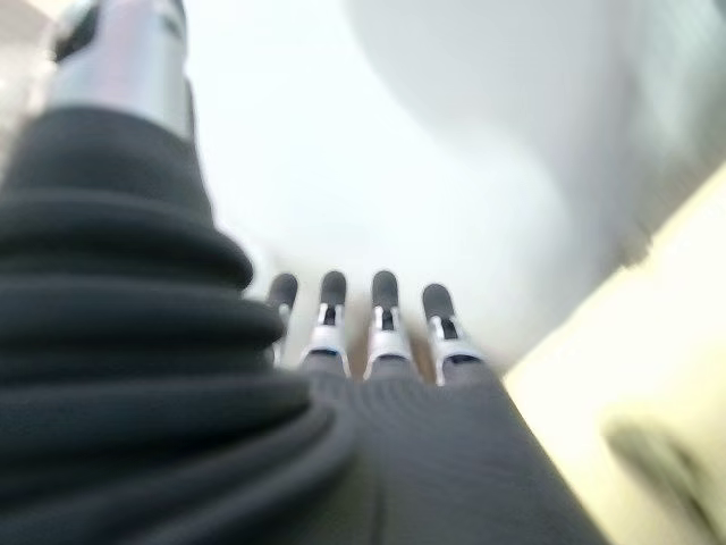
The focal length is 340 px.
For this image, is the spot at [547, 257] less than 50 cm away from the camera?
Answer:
yes
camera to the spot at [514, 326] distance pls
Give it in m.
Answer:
0.275 m
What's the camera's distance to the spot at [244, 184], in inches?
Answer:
12.1 in
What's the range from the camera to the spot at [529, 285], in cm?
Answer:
26.0 cm
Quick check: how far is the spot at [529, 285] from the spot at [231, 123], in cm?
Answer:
28.5 cm
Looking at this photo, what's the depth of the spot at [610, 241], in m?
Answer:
0.308 m
